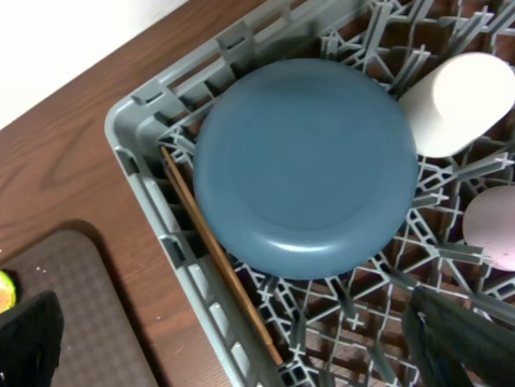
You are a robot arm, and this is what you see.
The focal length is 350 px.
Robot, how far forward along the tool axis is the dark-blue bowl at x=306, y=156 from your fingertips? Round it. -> 19 centimeters
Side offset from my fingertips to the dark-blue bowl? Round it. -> 6 centimeters right
